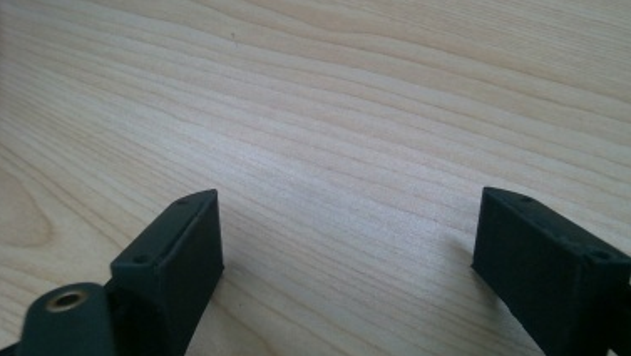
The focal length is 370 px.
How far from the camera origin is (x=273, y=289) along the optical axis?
0.100 metres

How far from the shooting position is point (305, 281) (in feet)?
0.332

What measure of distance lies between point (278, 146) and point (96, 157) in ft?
0.206

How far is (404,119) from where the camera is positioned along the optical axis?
0.130 m

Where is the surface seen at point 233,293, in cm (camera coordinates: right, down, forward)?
(-2.3, 3.2, 10.0)

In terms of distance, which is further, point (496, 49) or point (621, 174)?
point (496, 49)

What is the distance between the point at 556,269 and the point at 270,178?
8.2 cm

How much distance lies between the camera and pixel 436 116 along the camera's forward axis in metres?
0.131

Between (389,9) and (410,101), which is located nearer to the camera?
(410,101)

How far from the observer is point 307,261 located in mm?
104

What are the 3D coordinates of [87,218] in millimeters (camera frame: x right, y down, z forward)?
(-71, 13, 113)

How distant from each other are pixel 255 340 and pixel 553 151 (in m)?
0.112

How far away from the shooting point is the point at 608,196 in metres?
0.113

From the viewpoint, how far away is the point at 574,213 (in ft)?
0.362

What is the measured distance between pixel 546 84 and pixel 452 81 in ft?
0.116

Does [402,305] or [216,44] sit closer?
[402,305]

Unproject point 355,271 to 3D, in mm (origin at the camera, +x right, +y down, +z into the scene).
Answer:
(11, 27, 102)

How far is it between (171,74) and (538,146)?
0.138 meters

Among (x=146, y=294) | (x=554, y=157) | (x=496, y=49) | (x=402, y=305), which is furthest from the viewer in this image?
(x=496, y=49)

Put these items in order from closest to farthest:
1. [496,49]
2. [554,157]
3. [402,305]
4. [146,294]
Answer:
[146,294]
[402,305]
[554,157]
[496,49]

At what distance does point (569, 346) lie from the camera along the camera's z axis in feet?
0.202

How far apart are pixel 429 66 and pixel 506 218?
0.086m

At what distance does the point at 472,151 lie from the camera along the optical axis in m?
0.123
